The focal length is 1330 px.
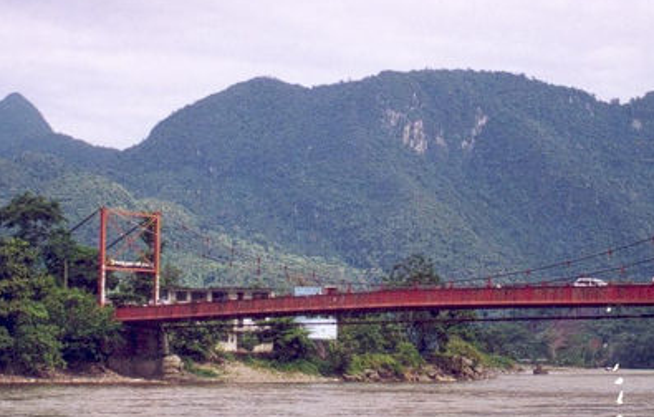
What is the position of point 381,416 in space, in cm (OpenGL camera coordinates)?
(219, -832, -5354)

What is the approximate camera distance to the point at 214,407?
59.4 meters

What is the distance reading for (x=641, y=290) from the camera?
75124 millimetres

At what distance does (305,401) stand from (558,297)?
18.4 m

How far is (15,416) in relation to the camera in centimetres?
4941

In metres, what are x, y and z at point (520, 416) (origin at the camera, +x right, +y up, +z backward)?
(7.85, -8.42, -54.12)

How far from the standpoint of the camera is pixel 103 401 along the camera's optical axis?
64176 millimetres

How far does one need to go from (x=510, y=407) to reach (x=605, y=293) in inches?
656

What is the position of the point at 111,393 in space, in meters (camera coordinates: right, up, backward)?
(-12.27, -10.52, -76.30)

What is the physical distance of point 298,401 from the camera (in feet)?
225

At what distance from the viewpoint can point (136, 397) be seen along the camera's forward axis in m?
68.9

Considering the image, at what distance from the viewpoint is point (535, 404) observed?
67.4 metres

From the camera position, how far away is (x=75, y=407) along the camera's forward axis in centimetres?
5657

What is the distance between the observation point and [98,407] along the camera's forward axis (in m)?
57.0
